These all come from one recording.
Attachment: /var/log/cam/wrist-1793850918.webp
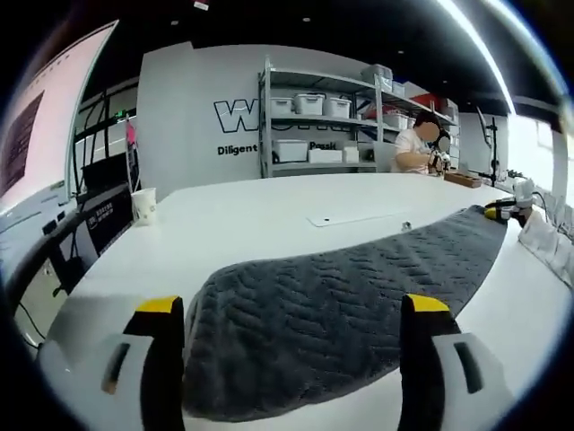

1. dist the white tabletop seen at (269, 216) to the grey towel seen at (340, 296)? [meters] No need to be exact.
They're about 0.28 m apart.
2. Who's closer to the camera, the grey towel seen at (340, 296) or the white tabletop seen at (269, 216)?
The grey towel, I think.
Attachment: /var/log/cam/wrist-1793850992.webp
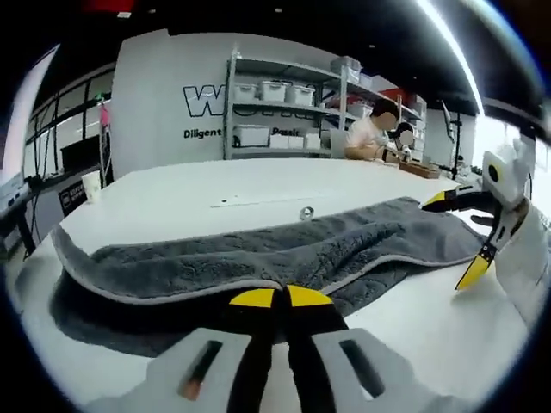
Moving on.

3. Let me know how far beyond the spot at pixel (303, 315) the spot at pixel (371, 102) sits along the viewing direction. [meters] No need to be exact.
Something like 2.92 m.
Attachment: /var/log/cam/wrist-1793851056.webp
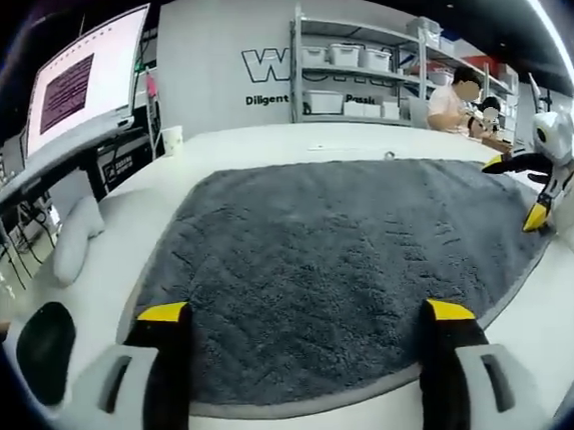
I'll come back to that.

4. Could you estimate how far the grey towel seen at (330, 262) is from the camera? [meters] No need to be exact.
The camera is 0.15 m from the grey towel seen at (330, 262).
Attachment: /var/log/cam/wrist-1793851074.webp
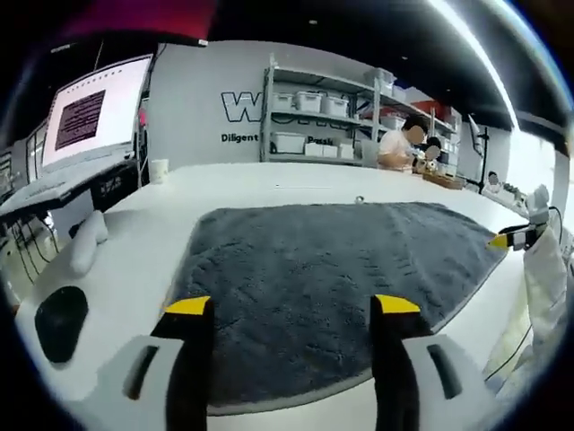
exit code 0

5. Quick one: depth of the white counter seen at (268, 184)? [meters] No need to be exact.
Looks like 0.57 m.
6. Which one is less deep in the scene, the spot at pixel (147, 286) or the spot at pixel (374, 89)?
Looks like the spot at pixel (147, 286).
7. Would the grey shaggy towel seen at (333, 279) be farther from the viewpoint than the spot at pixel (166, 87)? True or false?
false
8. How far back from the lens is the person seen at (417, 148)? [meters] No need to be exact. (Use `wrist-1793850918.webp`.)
I'd say 1.21 m.
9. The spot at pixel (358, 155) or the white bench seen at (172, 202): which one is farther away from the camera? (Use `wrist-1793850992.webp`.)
That's the spot at pixel (358, 155).
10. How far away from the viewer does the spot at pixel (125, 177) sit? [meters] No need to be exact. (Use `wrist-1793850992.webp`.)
Roughly 0.58 m.
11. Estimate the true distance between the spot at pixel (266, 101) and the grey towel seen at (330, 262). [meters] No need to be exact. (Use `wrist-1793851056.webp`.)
Estimated: 2.72 m.
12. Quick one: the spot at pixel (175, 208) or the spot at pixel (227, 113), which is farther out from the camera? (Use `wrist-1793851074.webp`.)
The spot at pixel (227, 113) is further.
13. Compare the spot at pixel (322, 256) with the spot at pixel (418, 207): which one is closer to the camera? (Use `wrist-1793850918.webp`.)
The spot at pixel (322, 256), it seems.
